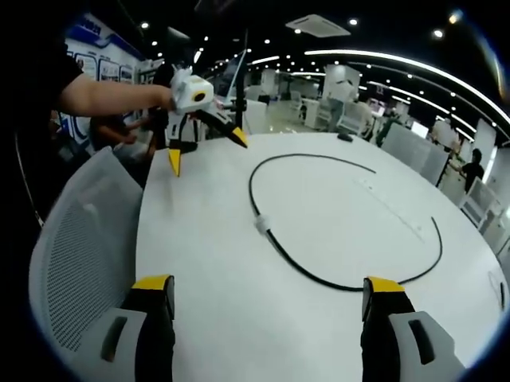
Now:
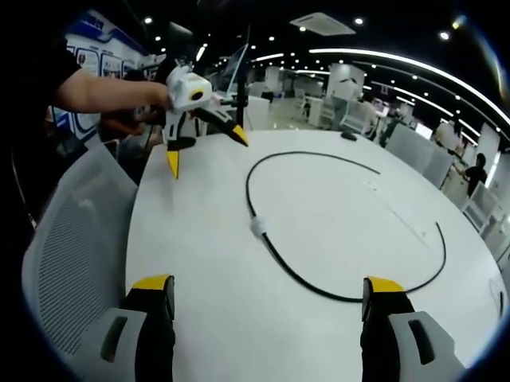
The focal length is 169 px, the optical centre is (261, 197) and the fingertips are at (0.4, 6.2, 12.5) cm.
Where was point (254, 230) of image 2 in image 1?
[259, 228]
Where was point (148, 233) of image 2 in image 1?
[153, 234]
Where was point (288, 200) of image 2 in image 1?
[289, 200]
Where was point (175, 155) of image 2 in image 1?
[177, 154]
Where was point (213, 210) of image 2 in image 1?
[217, 210]
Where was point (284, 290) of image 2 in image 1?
[288, 286]
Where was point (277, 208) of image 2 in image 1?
[280, 206]
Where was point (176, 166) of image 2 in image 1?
[177, 166]
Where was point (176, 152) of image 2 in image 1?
[178, 151]
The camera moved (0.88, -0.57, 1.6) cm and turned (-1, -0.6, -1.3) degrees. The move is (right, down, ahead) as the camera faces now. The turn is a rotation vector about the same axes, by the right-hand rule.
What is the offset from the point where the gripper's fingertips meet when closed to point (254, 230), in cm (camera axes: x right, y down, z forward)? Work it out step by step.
Same point in image 1: (259, 228)
Lens distortion: small
With the camera's turn undone = (259, 228) rotated by (1, 0.6, 1.3) degrees = (260, 225)
Disparity in x = 260 − 254 = 6 px, too small to triangulate
Estimated depth ≈ 27.1 cm
Right of the camera ≈ -1.0 cm
Down from the camera ≈ 5.4 cm
Offset = (right, down, depth) − fingertips = (-1.0, 5.4, 27.1) − (0.4, 6.2, 12.5) = (-1.4, -0.8, 14.6) cm
Between the fingers? no
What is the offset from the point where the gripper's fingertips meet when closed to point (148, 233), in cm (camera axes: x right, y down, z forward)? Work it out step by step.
Same point in image 1: (153, 234)
Lens distortion: too large to triangulate
Estimated depth ≈ 24.2 cm
Right of the camera ≈ -19.6 cm
Down from the camera ≈ 6.3 cm
Offset = (right, down, depth) − fingertips = (-19.6, 6.3, 24.2) − (0.4, 6.2, 12.5) = (-20.0, 0.1, 11.7) cm
Between the fingers? no
